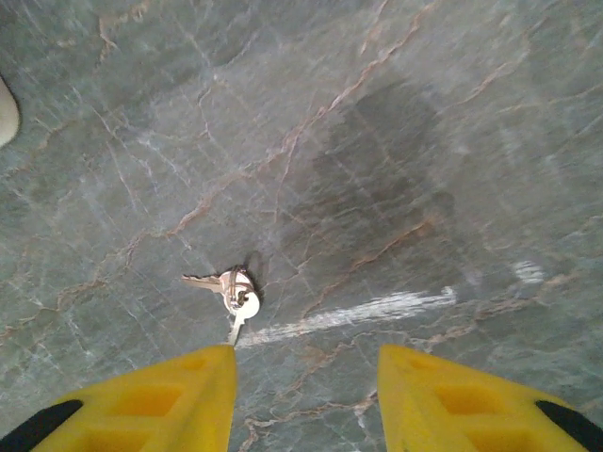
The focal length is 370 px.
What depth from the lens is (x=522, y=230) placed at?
0.114 meters

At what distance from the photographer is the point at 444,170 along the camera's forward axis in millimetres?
114

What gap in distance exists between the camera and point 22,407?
0.185 metres

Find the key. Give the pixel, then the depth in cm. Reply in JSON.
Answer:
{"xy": [236, 292], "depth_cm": 13.8}

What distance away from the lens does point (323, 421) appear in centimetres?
14.8

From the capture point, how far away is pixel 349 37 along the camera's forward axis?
11.0 centimetres

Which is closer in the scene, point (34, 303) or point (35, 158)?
point (35, 158)

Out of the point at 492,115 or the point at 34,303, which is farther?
the point at 34,303

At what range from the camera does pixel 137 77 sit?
5.00 inches

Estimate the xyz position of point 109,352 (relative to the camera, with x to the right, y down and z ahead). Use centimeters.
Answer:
(-8.7, 5.8, 16.3)

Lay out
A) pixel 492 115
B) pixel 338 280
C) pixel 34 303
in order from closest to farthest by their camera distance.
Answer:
1. pixel 492 115
2. pixel 338 280
3. pixel 34 303

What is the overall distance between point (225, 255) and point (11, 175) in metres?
0.096

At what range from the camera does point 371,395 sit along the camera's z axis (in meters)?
0.140

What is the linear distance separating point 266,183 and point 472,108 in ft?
0.225

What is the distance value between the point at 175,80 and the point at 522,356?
0.150 m

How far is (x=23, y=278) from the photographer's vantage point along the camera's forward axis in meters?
0.162

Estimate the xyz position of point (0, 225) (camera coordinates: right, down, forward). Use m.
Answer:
(-0.131, 0.001, 0.157)

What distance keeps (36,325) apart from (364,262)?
0.154 m
